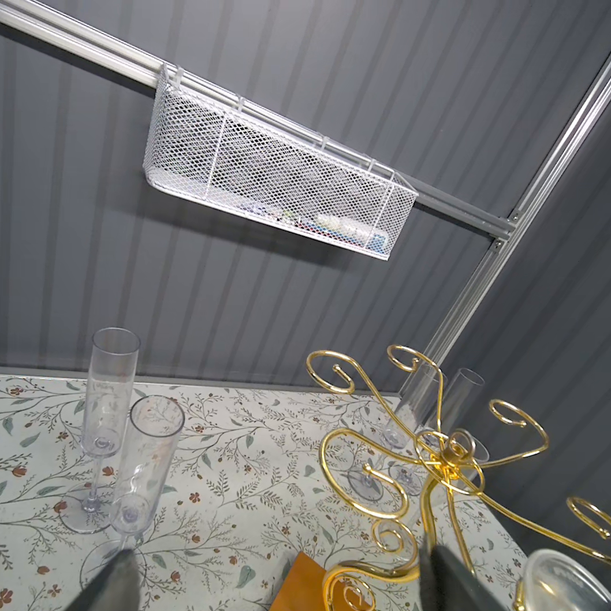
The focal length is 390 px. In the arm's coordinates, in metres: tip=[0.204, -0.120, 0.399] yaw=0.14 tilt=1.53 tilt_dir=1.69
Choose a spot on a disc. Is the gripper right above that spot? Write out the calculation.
Disc: pixel (570, 604)
Going straight down, the gripper lands: below the picture
Error right in the picture: about 0.163 m
Error up in the picture: about 0.045 m
Picture right, in the arm's axes = (cos(yaw), sin(yaw)) = (cos(0.14), sin(0.14)) = (0.990, 0.140)
Picture up, in the arm's axes = (-sin(yaw), cos(yaw)) = (-0.140, 0.990)
Move = error right * picture right + error up * picture up = 0.163 * (0.990, 0.140) + 0.045 * (-0.140, 0.990) = (0.155, 0.067) m
New position = tip + move = (0.204, -0.120) + (0.155, 0.067) = (0.359, -0.053) m
Distance to move = sqrt(0.155^2 + 0.067^2) = 0.169 m
Lined up (within 0.02 m)? 0.169 >= 0.02, so no
